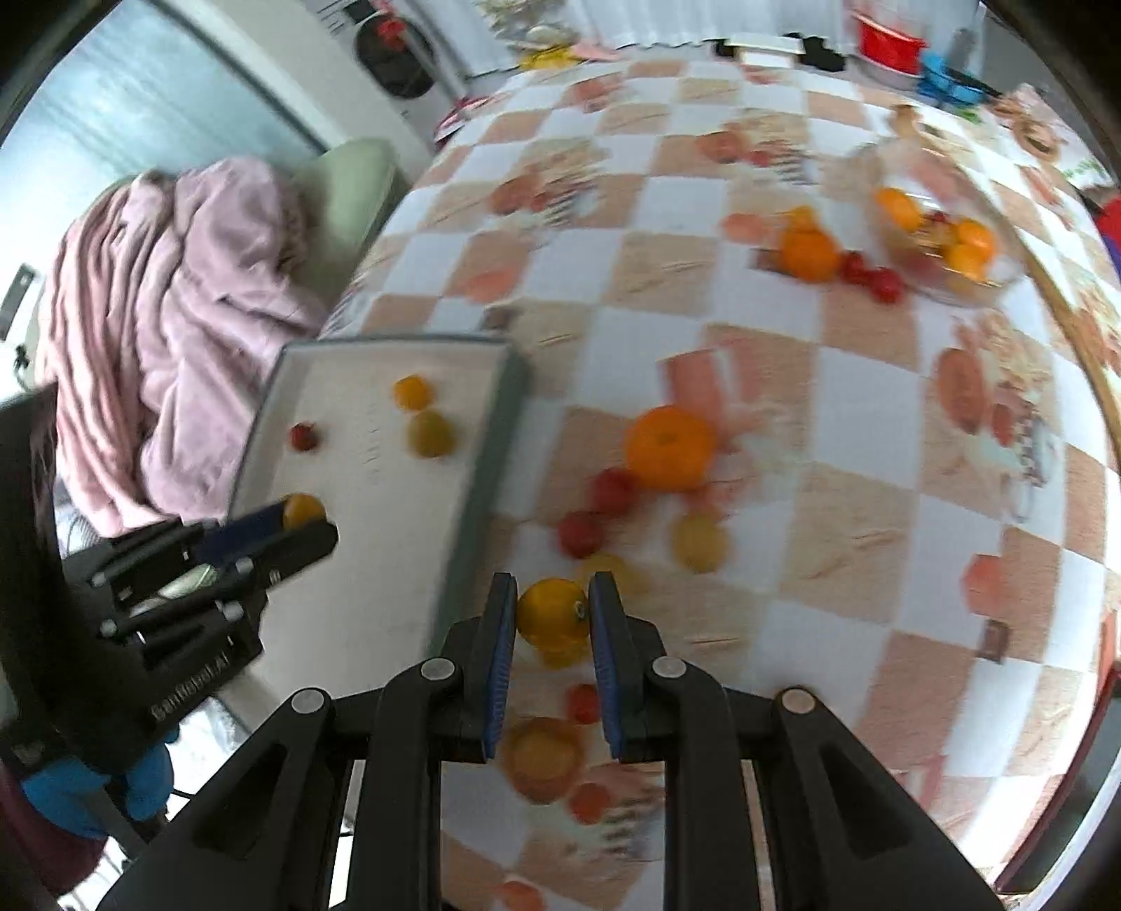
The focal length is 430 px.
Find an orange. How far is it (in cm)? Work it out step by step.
Position in the image: (671, 447)
Opposite edges: (627, 435), (711, 463)
Apparent size = √((711 − 627)² + (463 − 435)²) = 89 px
Physical size ≈ 3.9 cm
Depth = focal length × physical size ÷ apparent size = 430 × 3.9 ÷ 89 = 18.8 cm
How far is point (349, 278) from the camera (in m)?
0.66
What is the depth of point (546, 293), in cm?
25.6
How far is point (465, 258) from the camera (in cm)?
29.2
